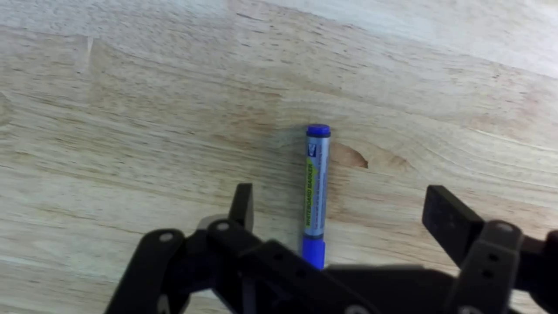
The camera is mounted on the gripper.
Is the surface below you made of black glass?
No, the surface is light-coloured and has a wood grain.

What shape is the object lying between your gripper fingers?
It is a long, thin cylinder.

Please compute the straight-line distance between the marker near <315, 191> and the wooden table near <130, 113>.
approx 154 millimetres

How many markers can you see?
There is one marker.

